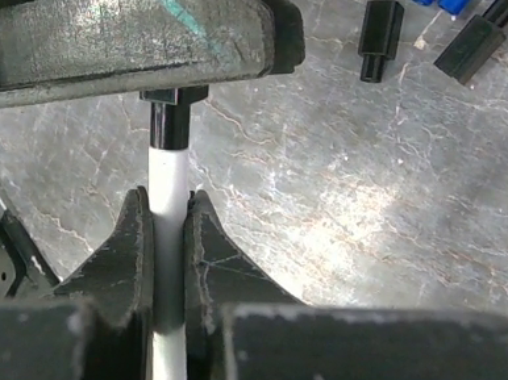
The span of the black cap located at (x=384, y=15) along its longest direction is 3 cm.
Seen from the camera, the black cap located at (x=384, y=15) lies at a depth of 21 cm.
